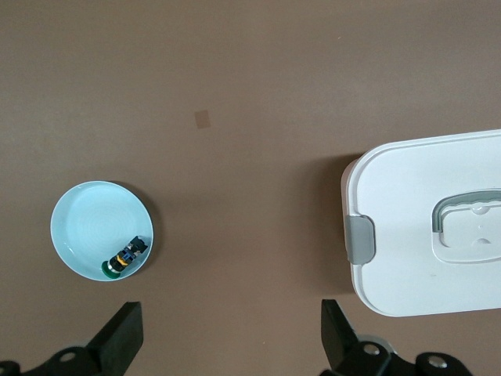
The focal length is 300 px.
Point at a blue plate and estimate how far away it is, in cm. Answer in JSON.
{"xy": [87, 227], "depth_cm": 55.6}
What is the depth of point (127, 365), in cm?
13.3
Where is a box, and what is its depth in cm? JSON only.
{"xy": [423, 220], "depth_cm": 38.7}
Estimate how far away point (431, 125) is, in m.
0.517
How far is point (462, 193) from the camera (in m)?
0.381
